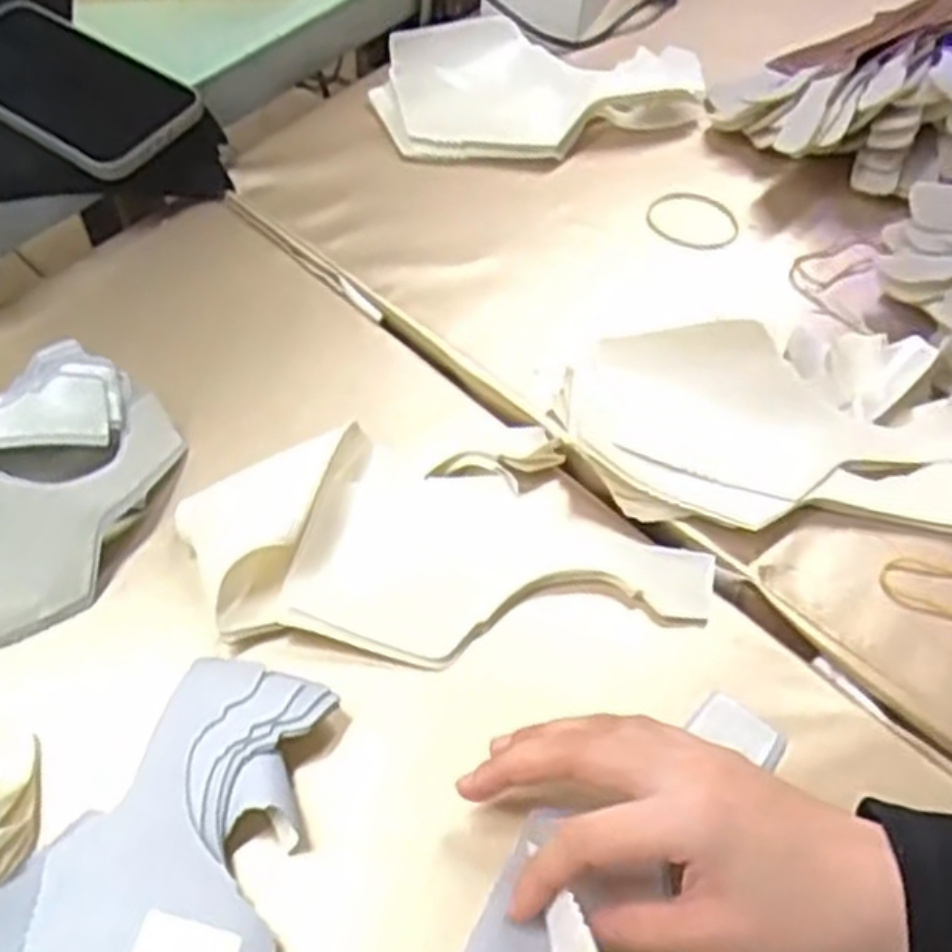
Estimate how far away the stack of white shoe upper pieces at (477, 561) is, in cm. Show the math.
Edge pixels: (175, 517), (712, 595)
Physical size ≈ 24.3 cm
Apparent size = √((712 - 175)² + (595 - 517)²) = 543 px
Focal length ≈ 1050 px
Distance from the camera = focal length · physical size / apparent size = 1050 · 24.3 / 543 = 47.0 cm
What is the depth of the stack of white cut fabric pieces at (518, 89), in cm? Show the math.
Edge pixels: (368, 93), (706, 93)
Physical size ≈ 19.9 cm
Apparent size = 706 - 368 = 338 px
Distance from the camera = focal length · physical size / apparent size = 1050 · 19.9 / 338 = 61.8 cm
